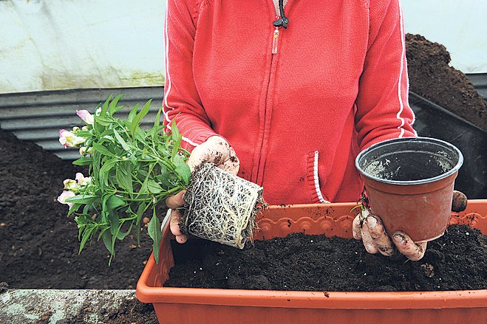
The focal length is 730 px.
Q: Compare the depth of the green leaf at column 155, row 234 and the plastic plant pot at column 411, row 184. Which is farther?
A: The green leaf.
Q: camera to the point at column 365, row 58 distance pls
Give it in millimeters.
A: 1096 mm.
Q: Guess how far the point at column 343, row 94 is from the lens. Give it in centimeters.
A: 108.7 cm.
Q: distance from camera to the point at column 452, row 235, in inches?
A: 38.5 in.
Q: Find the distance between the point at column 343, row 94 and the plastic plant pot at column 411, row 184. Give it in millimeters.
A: 285 mm.
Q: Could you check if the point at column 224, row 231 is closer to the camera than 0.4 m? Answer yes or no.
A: No.
